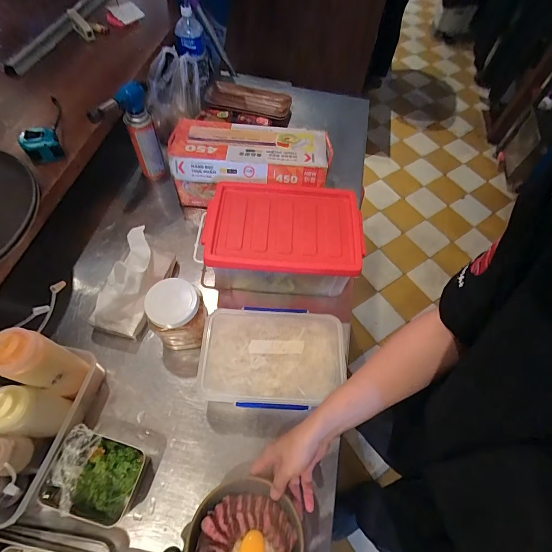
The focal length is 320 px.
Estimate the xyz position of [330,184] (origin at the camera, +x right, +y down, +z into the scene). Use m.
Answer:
(0.159, -0.268, 0.940)

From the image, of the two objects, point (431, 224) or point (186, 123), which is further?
point (431, 224)

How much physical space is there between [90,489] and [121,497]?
2.00 inches

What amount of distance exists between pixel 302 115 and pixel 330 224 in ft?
2.35

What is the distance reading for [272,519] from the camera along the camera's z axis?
1.559ft

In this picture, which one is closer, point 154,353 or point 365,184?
point 154,353

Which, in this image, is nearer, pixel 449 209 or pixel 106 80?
pixel 106 80

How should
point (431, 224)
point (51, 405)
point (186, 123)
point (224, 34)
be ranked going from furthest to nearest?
point (431, 224) > point (224, 34) > point (186, 123) > point (51, 405)

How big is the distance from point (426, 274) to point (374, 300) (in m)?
0.50

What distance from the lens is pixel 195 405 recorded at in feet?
1.99

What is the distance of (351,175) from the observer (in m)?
0.95

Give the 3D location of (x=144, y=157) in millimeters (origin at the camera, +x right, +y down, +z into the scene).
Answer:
(-340, -306, 830)

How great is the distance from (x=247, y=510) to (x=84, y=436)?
0.28m

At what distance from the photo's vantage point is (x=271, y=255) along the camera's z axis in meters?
0.62

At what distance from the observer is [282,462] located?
46.5 cm

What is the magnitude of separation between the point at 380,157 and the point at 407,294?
4.000 ft

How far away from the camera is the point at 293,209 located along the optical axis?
2.279 ft

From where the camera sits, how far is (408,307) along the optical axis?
1827 millimetres

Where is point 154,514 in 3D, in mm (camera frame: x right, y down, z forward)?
(-196, 386, 519)

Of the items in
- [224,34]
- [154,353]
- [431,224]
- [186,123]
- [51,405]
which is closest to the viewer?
[51,405]

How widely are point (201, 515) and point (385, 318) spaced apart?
4.918 feet

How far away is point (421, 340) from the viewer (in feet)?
1.46

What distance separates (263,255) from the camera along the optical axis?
2.032 ft
